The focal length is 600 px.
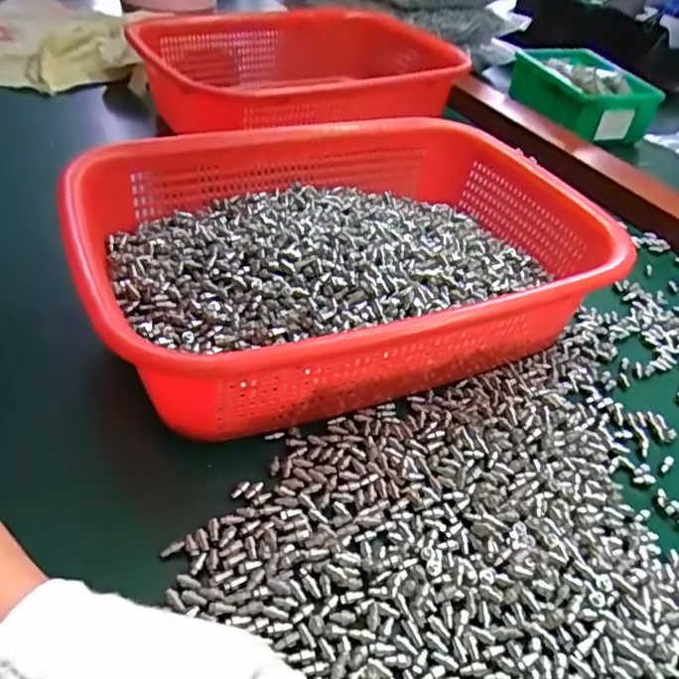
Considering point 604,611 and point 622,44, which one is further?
point 622,44

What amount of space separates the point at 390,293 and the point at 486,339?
0.195 feet

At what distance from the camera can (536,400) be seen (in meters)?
0.32

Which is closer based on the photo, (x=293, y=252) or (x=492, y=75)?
(x=293, y=252)

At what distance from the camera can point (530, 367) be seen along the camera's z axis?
13.66 inches

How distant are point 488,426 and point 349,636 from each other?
12.9 cm

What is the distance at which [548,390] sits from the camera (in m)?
0.33

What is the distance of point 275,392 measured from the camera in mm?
266

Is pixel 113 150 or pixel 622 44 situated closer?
pixel 113 150

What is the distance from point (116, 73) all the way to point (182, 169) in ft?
1.02

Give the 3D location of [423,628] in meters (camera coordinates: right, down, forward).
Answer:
(0.032, 0.111, 0.229)

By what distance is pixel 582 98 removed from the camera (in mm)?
575

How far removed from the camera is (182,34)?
558mm

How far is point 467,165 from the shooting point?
430mm

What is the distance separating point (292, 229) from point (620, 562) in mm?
235

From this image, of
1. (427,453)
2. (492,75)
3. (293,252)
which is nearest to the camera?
(427,453)

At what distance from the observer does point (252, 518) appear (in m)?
0.26

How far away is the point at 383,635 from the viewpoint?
22.4 centimetres

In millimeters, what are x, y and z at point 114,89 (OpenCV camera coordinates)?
(-225, -250, 600)

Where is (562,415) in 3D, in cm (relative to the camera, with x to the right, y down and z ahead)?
(11.8, 4.0, 31.8)

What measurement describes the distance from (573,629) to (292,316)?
7.26 inches

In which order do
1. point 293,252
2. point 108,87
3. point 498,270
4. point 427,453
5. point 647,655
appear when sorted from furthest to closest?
1. point 108,87
2. point 498,270
3. point 293,252
4. point 427,453
5. point 647,655

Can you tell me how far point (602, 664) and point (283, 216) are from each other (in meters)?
0.28
